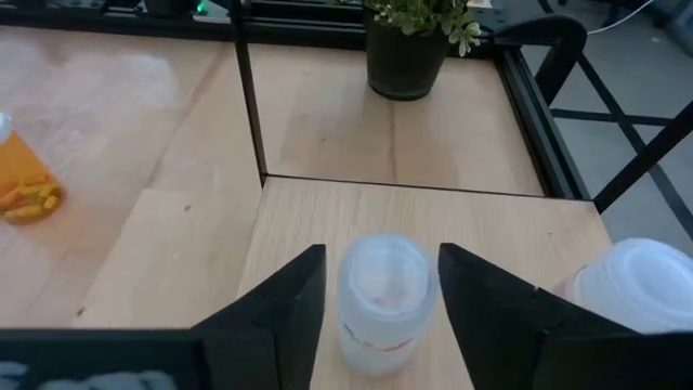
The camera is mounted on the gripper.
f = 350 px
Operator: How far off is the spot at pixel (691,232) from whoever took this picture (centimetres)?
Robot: Somewhere near 130.2cm.
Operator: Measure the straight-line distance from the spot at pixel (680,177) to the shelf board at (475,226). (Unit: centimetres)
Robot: My estimate is 186.9cm.
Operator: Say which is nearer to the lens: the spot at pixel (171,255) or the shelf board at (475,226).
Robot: Should be the shelf board at (475,226).
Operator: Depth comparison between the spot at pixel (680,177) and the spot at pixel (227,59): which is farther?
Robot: The farther one is the spot at pixel (680,177).
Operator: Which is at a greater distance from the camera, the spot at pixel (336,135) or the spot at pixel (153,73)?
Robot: The farther one is the spot at pixel (153,73).
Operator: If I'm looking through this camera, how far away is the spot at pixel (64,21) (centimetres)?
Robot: 37.4cm or so.
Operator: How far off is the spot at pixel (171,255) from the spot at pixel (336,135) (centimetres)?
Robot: Close to 15.6cm.
